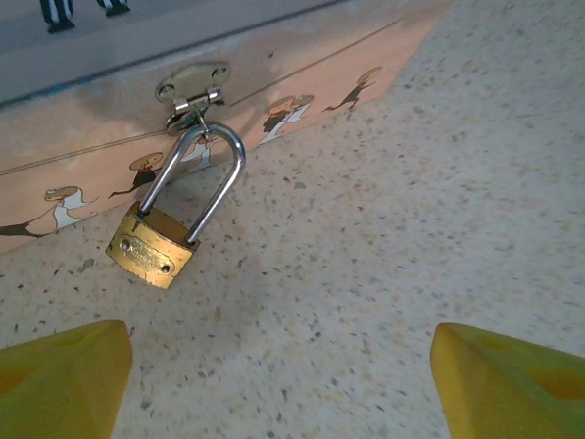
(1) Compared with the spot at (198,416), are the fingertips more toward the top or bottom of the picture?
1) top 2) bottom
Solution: 1) top
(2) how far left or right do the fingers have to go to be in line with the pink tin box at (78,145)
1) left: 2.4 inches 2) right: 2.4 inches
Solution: 1) left: 2.4 inches
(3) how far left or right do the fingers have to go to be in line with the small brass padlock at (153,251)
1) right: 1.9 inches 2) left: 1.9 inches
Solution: 2) left: 1.9 inches
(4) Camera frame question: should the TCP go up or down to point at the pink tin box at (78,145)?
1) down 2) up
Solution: 2) up
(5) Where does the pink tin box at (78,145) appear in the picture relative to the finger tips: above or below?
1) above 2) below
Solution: 1) above
